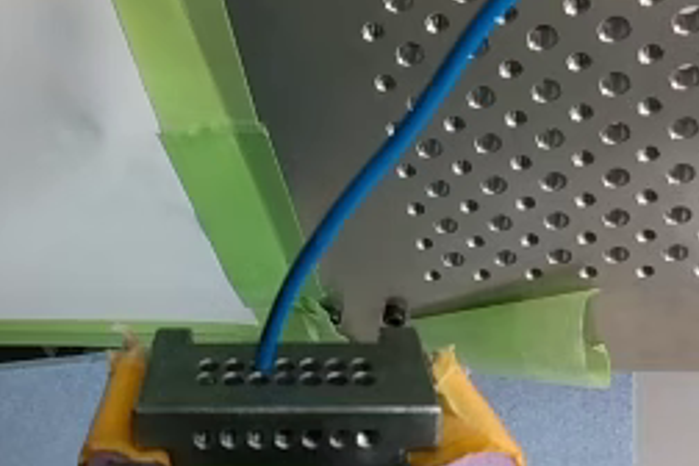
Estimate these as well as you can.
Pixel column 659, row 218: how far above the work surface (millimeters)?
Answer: 0 mm
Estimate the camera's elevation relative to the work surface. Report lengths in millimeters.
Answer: 228 mm
